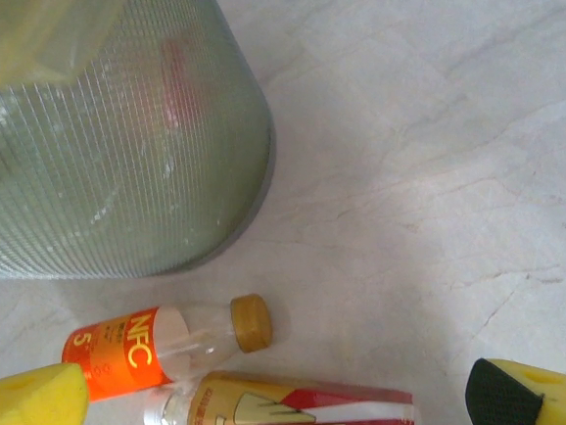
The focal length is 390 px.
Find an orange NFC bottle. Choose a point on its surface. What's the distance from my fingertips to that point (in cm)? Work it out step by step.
Where the fingertips would meet: pixel (276, 381), depth ≈ 9.3 cm
Orange NFC bottle: pixel (156, 347), depth ≈ 26.3 cm
Forward = object depth − fingertip depth = 26.3 − 9.3 = 17.0 cm
Right of the fingertips ≈ -8.0 cm
Down from the fingertips ≈ 4.1 cm
Total distance = √(forward² + right² + down²) = √(17.0² + (-8.0)² + 4.1²) = 19.2 cm
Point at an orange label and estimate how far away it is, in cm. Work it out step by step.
Position in the image: (113, 350)
Edges: (106, 321), (124, 392)
Size in the image = √((124 − 106)² + (392 − 321)²) = 73 px
True size ≈ 5.3 cm
Distance = focal length × true size ÷ size in the image = 390 × 5.3 ÷ 73 = 28.3 cm
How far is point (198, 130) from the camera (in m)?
0.195
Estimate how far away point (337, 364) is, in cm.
27.9
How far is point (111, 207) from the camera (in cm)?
17.3
